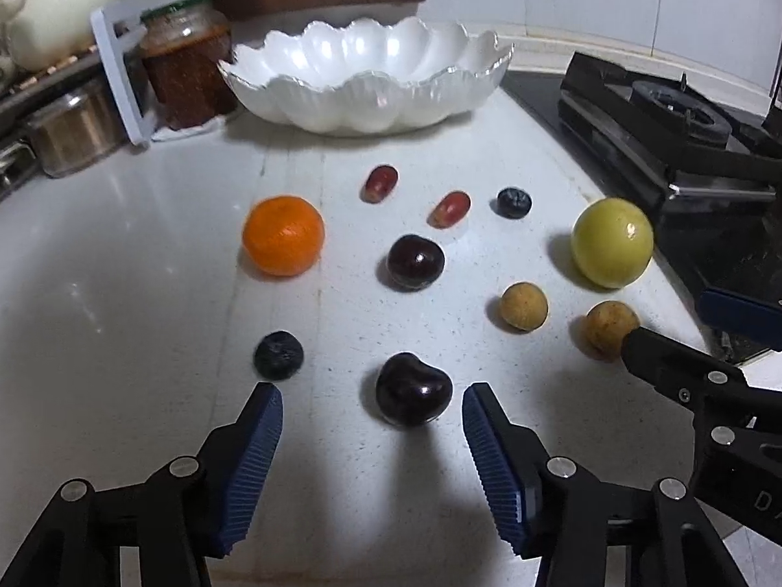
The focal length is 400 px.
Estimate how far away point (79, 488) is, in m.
0.06
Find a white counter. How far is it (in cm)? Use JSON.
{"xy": [52, 367], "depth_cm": 18.0}
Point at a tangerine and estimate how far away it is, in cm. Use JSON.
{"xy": [284, 245], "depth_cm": 19.6}
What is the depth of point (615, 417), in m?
0.15
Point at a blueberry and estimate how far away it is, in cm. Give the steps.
Pixel: (279, 355)
Endpoints: (267, 335), (289, 379)
Span in pixels = √((289 - 267)² + (379 - 335)²) = 49 px
Actual span ≈ 2.1 cm
Distance from the camera = focal length · actual span / span in pixels = 400 · 2.1 / 49 = 17.1 cm
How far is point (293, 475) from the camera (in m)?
0.14
